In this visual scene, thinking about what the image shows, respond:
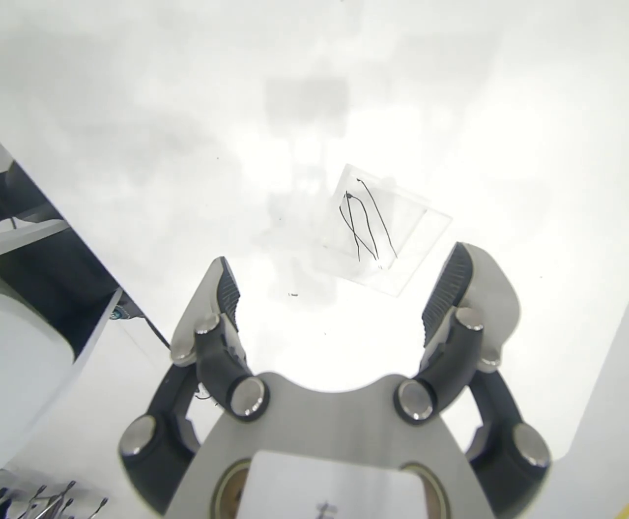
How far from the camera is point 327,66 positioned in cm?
17.0

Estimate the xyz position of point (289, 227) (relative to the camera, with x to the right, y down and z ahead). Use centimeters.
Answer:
(-4.6, -1.6, 23.1)

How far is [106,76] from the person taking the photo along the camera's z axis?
0.18 m

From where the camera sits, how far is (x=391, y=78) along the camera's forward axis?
0.17 m

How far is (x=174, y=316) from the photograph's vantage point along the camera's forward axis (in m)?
0.29

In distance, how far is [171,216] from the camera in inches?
9.05

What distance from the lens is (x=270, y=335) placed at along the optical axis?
0.30m

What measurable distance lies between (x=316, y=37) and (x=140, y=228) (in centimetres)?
25.0

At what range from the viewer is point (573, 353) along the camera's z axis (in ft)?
0.96

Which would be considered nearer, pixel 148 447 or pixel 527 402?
pixel 148 447

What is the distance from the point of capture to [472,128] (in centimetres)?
18.6

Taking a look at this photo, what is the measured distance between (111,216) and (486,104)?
1.221 feet

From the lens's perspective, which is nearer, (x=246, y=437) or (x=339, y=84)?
(x=246, y=437)

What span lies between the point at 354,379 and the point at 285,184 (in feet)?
1.01

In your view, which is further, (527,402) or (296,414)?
(527,402)

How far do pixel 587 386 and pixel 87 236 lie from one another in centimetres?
68.6

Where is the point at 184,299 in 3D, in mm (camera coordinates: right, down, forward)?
(-191, 72, 279)

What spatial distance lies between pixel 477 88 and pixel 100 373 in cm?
246.5

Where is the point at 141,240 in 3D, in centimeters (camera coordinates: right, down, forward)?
(-21.3, -0.3, 24.3)

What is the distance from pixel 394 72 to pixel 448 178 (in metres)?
0.10

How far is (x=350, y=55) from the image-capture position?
0.17m

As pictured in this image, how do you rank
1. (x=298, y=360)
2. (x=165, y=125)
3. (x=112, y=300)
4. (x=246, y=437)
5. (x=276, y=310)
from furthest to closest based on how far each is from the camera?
(x=112, y=300) → (x=298, y=360) → (x=276, y=310) → (x=165, y=125) → (x=246, y=437)

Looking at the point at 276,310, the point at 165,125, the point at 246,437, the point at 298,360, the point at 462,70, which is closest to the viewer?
the point at 246,437
